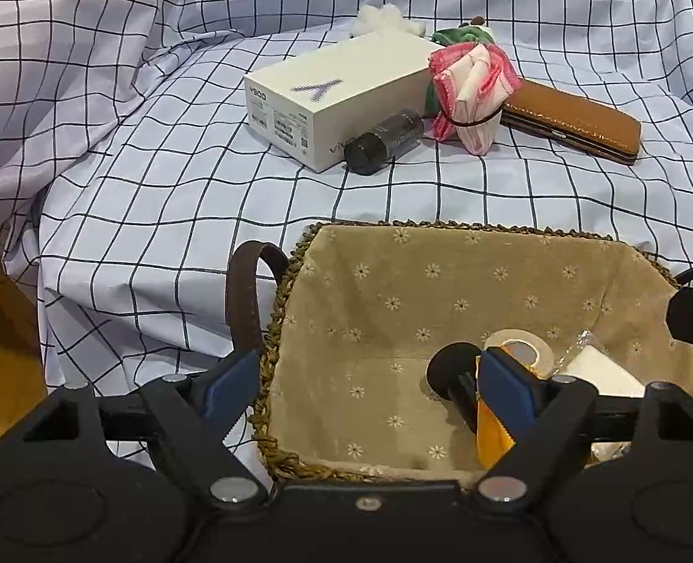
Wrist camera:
What's the spatial distance between the brown leather case near (x=572, y=119) and the black cylinder near (x=385, y=141)?
[A] 18.6 cm
[B] 36.6 cm
[C] 26.1 cm
A
What is the distance between the camera and the white phone box near (x=329, y=95)?
[A] 31.7 cm
[B] 88.9 cm
[C] 53.1 cm
[D] 148.9 cm
A
From where this photo was taken, how far away is the brown leather case near (x=572, y=119)?
[A] 36.2 cm
[B] 16.5 cm
[C] 173.6 cm
[D] 79.3 cm
A
Which is the closer of the two, the white fluffy tuft near (x=380, y=19) or the black cylinder near (x=385, y=141)?
[A] the white fluffy tuft
[B] the black cylinder
B
is the camera less than 50 cm away from the surface at (x=541, y=160)
[A] Yes
[B] No
A
